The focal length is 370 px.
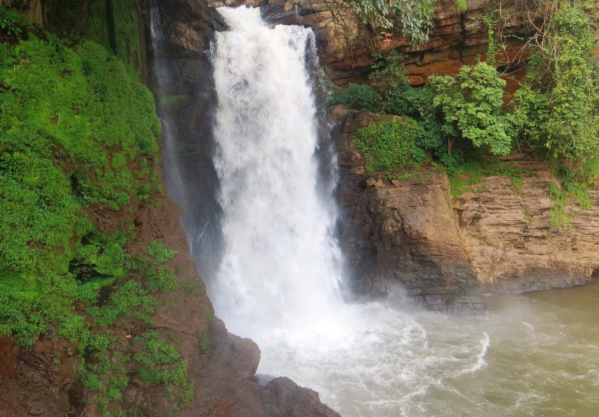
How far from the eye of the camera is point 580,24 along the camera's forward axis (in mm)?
11711

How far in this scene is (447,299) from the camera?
1152 cm

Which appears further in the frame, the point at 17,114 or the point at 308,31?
the point at 308,31

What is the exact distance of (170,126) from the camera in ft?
39.6

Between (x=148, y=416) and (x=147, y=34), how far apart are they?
1055cm

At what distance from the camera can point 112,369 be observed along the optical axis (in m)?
5.33

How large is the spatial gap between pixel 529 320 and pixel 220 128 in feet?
36.6

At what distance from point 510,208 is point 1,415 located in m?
13.9

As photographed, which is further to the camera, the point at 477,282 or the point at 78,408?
the point at 477,282

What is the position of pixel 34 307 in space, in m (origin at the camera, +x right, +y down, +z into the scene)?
(-3.51, 1.31, 4.94)

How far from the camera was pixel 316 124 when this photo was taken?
13852 mm

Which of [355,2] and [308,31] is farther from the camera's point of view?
[308,31]

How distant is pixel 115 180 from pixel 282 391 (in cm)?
490

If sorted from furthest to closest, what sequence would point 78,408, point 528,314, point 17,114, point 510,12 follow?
point 510,12 → point 528,314 → point 17,114 → point 78,408

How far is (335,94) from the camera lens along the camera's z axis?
1446 cm

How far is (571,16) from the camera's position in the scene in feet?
38.7

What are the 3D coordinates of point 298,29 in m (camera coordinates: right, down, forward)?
(-0.05, -7.11, 14.82)

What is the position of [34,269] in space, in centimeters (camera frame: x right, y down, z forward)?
(-366, 84, 515)

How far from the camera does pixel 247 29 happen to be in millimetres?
14414

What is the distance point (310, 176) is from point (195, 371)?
845cm

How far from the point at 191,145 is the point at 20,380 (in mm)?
9097

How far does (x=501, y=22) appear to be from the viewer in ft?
45.3

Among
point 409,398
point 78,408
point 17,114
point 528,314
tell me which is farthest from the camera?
point 528,314
